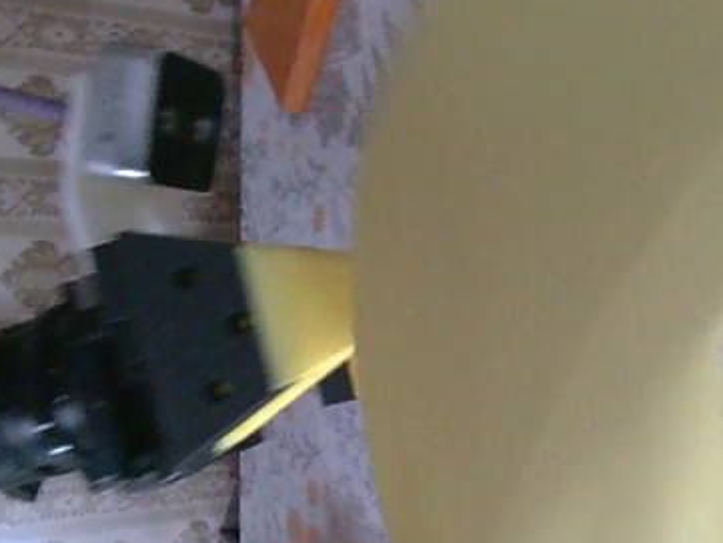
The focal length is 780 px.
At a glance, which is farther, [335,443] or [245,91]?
[245,91]

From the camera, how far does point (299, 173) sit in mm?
600

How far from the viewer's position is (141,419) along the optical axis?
0.209 meters

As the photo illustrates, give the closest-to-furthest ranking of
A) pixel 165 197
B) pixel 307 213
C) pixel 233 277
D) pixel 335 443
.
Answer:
pixel 233 277, pixel 165 197, pixel 335 443, pixel 307 213

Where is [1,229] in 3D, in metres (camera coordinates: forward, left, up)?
(0.713, 0.310, 0.035)

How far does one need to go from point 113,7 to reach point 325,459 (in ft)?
1.486

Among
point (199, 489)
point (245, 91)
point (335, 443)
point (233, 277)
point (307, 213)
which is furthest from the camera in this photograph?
point (199, 489)

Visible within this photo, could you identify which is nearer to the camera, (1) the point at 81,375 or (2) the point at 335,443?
(1) the point at 81,375

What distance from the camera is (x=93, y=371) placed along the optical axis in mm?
209

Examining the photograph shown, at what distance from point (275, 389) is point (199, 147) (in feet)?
0.381

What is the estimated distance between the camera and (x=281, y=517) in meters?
0.646

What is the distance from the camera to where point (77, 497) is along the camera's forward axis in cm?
75.2

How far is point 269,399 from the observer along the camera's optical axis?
7.40 inches

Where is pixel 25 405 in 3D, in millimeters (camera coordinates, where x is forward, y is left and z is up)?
(258, 107, -43)

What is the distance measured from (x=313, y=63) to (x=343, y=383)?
323 mm

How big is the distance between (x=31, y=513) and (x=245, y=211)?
343mm

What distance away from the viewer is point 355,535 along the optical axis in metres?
0.517

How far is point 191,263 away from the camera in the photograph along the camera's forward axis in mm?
191

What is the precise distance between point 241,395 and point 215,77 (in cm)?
13.1

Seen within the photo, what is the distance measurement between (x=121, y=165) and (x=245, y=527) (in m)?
0.563

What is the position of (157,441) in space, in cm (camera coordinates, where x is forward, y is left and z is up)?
(20.6, 5.3, -4.4)

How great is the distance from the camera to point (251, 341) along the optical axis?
0.608ft

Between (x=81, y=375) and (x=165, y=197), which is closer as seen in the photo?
(x=81, y=375)
